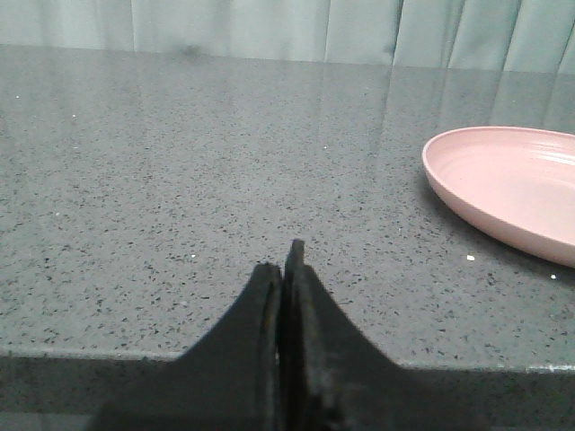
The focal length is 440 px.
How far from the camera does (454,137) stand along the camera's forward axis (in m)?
0.374

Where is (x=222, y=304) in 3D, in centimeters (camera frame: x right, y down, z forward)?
(-3.2, 5.3, 21.3)

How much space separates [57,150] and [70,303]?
20.4cm

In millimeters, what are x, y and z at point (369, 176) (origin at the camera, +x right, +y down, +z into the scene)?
(65, -15, 351)

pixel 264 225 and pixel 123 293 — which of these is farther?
pixel 264 225

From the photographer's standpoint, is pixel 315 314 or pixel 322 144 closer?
pixel 315 314

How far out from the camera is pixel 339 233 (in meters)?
0.274

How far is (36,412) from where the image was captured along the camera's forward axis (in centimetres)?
19.3

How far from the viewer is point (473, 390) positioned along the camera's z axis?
0.624 ft

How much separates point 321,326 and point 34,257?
8.42 inches

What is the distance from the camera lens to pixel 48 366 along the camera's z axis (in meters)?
0.186

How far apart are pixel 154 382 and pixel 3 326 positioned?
174 mm

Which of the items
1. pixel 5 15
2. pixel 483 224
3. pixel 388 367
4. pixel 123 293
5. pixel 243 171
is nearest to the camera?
pixel 388 367

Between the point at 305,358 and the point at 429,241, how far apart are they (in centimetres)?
21.3

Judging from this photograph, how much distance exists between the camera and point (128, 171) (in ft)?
1.121

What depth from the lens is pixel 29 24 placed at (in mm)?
722

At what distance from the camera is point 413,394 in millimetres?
62

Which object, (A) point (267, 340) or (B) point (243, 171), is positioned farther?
(B) point (243, 171)

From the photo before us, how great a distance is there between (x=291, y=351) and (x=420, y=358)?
114 mm

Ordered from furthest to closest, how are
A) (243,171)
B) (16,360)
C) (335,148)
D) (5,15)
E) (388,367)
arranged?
1. (5,15)
2. (335,148)
3. (243,171)
4. (16,360)
5. (388,367)

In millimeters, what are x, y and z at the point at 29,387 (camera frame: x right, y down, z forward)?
(-111, 82, 189)

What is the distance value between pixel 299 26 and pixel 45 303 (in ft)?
2.058

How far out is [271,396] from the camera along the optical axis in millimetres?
71
